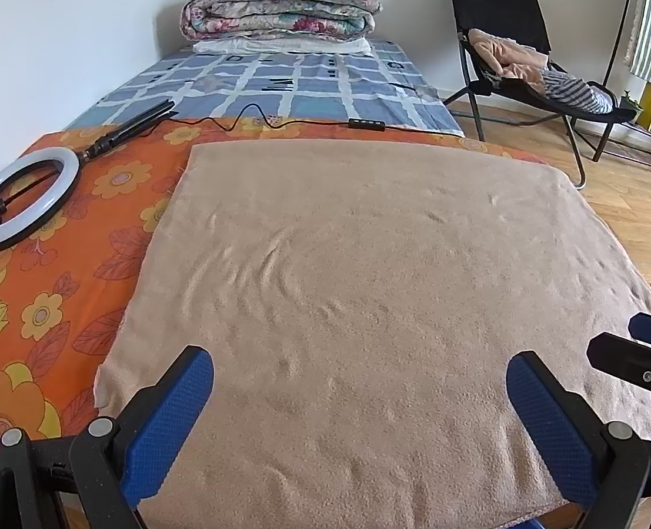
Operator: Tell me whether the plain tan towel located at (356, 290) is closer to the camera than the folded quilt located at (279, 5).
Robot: Yes
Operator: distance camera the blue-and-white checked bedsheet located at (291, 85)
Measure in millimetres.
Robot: 861 millimetres
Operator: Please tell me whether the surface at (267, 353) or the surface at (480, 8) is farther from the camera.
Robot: The surface at (480, 8)
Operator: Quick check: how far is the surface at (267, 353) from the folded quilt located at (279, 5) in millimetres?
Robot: 1238 millimetres
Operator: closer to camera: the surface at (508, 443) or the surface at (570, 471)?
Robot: The surface at (570, 471)
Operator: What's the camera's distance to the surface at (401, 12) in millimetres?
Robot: 1429 millimetres
